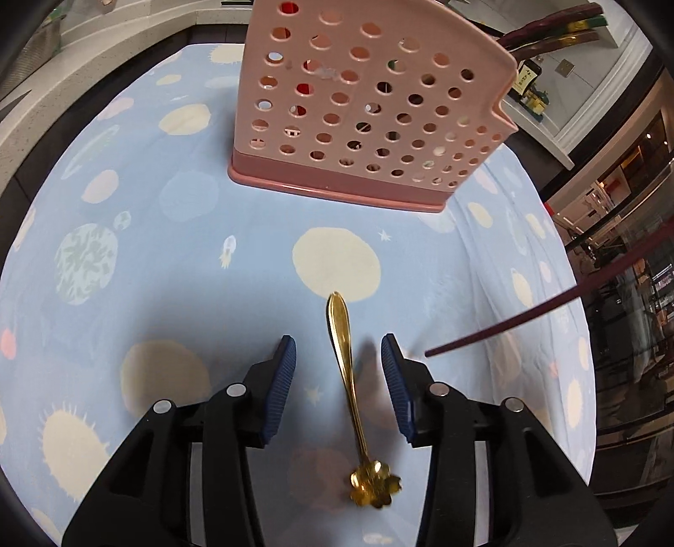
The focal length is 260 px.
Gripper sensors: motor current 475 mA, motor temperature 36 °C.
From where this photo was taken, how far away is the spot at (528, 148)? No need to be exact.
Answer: 25 inches
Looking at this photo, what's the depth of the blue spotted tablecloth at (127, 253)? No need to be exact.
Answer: 4 inches
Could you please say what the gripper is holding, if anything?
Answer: Nothing; its jaws are open.
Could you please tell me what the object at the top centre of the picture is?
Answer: It is a pink plastic basket with round holes in its side.
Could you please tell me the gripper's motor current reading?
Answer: 475 mA.
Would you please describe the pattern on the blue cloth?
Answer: The cloth has pale round planet-like spots, along with small stars and a little rocket.
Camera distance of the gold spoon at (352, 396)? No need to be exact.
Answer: 5 inches
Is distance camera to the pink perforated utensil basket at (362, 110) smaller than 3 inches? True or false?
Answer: false
